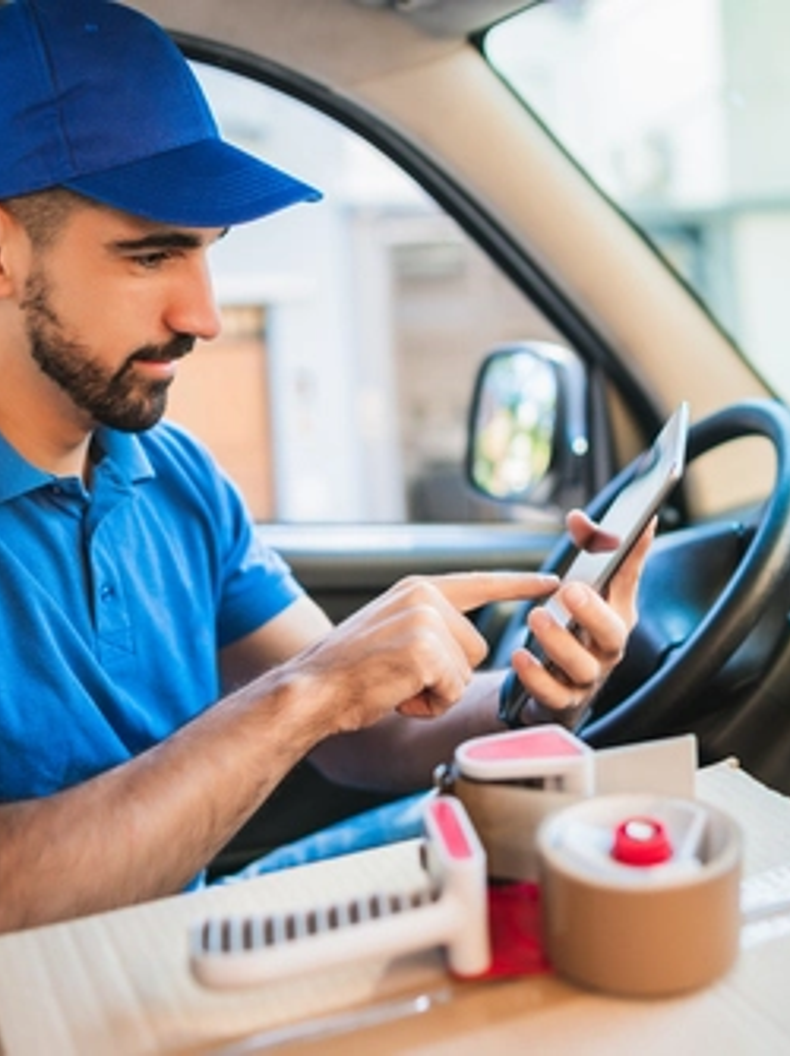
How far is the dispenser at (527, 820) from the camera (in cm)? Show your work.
Edges: (192, 927), (738, 937)
Actual size ≈ 24.9 cm
Size in the image = √((738 − 192)² + (937 − 927)²) = 546 px
Focal length ≈ 1540 px
Depth = focal length × actual size ÷ size in the image = 1540 × 24.9 ÷ 546 = 70.2 cm
